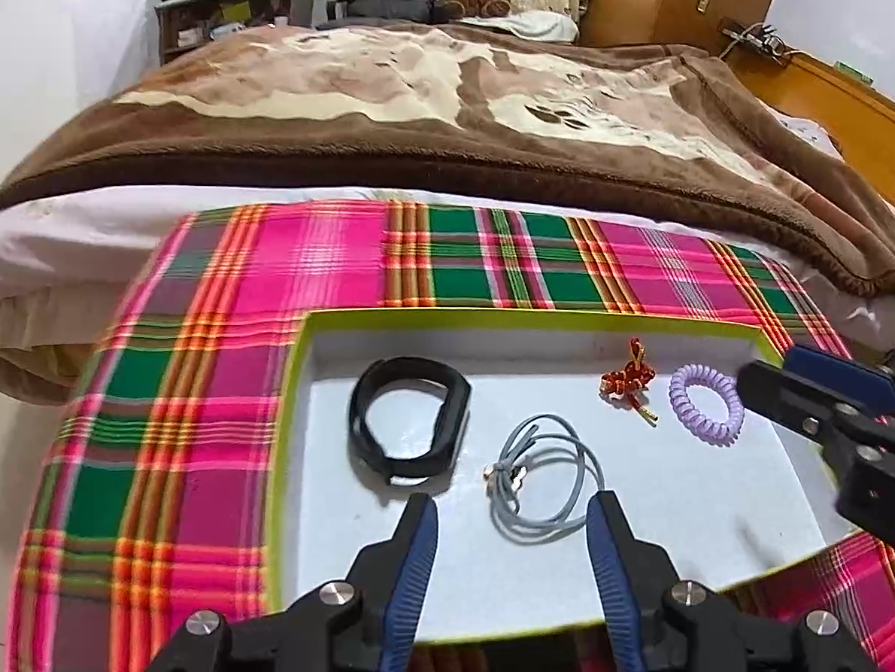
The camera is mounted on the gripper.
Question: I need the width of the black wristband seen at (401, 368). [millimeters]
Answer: Just about 51 millimeters.

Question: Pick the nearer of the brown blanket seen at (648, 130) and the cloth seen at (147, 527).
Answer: Should be the cloth.

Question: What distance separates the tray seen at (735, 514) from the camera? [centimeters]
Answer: 21.7 centimeters from the camera.

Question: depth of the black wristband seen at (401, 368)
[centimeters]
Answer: 22.1 centimeters from the camera.

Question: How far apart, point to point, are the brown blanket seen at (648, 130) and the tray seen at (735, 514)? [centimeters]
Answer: They're about 96.0 centimeters apart.

